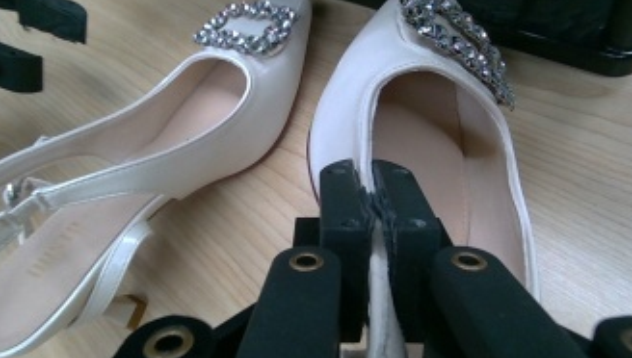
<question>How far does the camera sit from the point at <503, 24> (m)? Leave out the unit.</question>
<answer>0.202</answer>
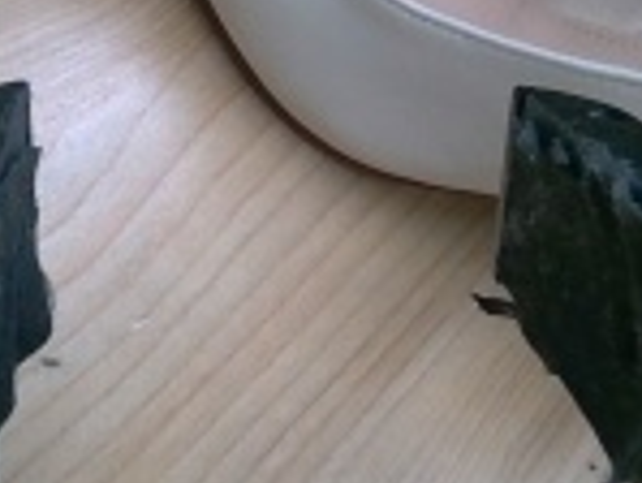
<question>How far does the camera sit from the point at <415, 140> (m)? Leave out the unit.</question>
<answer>0.178</answer>
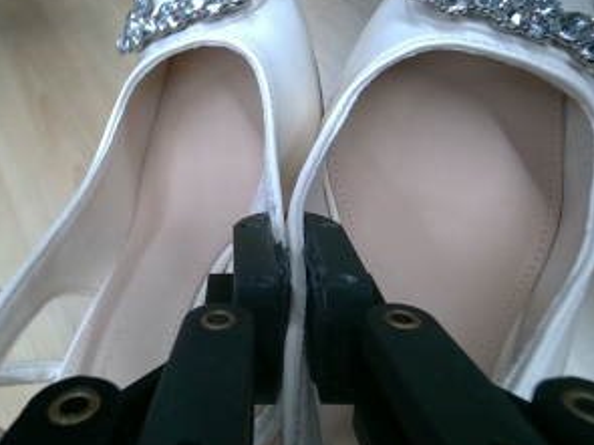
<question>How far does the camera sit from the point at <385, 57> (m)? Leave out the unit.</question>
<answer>0.122</answer>
